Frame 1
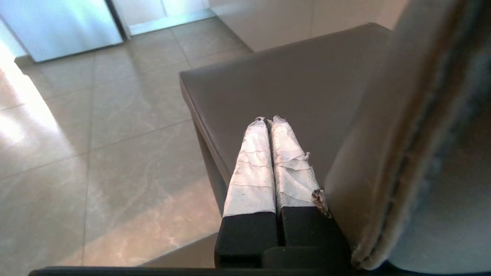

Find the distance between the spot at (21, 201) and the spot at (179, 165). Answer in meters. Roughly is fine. The Euclidean distance from the spot at (21, 201) to the spot at (179, 165) measures 0.6 metres.
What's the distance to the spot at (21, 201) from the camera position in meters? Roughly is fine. Seen from the camera, the spot at (21, 201) lies at a depth of 1.0 metres.
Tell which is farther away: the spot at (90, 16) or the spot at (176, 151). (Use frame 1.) Of the spot at (90, 16) and the spot at (176, 151), the more remote from the camera is the spot at (90, 16).
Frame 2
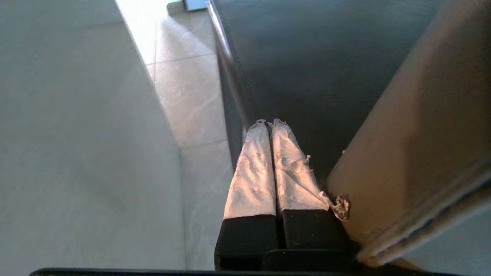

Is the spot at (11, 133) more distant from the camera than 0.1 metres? Yep.
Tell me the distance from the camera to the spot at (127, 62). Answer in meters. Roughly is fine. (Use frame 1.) The estimated depth of the spot at (127, 62) from the camera is 1.8 metres.
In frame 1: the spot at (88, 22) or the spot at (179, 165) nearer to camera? Weighing the spot at (88, 22) against the spot at (179, 165) for camera distance, the nearer is the spot at (179, 165).
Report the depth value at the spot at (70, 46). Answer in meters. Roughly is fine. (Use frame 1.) In camera coordinates, the spot at (70, 46) has a depth of 1.8 metres.
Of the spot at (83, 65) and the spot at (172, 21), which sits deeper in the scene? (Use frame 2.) As for the spot at (83, 65) and the spot at (172, 21), the farther away is the spot at (172, 21).
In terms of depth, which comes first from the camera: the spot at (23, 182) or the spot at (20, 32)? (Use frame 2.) Of the spot at (20, 32) and the spot at (23, 182), the one nearer the lens is the spot at (23, 182).
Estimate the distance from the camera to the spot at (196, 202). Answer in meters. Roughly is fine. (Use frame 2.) The camera sees the spot at (196, 202) at a depth of 0.8 metres.
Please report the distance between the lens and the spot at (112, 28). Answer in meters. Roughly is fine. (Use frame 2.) The range from the camera to the spot at (112, 28) is 0.5 metres.
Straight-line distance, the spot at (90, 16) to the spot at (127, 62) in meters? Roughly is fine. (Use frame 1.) A string stretched from the spot at (90, 16) to the spot at (127, 62) would measure 0.4 metres.
